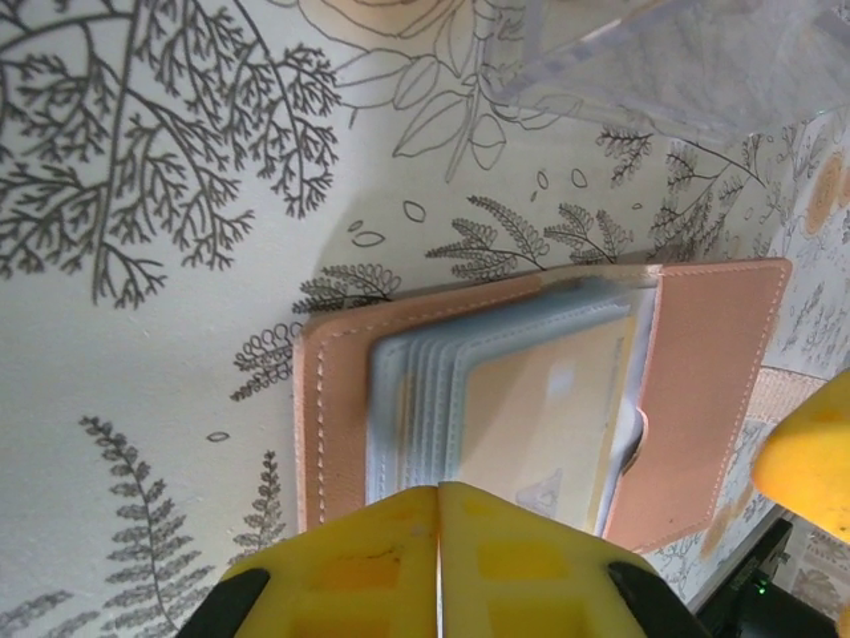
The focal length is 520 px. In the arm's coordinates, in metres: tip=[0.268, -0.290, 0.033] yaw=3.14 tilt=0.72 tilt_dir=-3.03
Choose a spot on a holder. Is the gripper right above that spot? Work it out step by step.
Holder: at (664, 53)
Where the gripper would land: (381, 464)
Error right in the image ~ 0.085 m
Error up in the image ~ 0.079 m
Image right, in the arm's axes = (cos(yaw), sin(yaw)) = (cos(3.14), sin(3.14)) = (-1.000, 0.002)
Image up, in the arm's axes = (-sin(yaw), cos(yaw)) = (-0.002, -1.000)
Move = error right * image right + error up * image up = 0.085 * (-1.000, 0.002) + 0.079 * (-0.002, -1.000) = (-0.085, -0.079) m
Target = tip + move = (0.268, -0.290) + (-0.085, -0.079) = (0.183, -0.369) m
Distance to move = sqrt((-0.085)**2 + (-0.079)**2) = 0.116 m
Lined up (within 0.02 m)? 0.116 >= 0.02, so no
